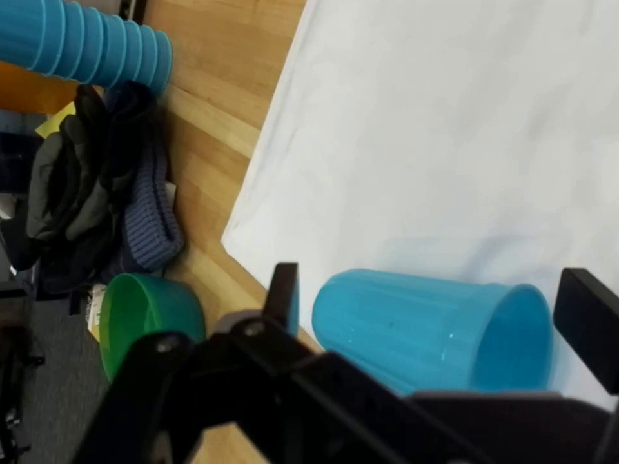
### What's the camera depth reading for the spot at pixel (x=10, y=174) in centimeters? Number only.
73.3

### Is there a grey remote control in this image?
Nope.

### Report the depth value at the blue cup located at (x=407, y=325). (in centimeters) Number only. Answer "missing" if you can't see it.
22.8

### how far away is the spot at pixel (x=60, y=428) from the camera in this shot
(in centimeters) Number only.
296.0

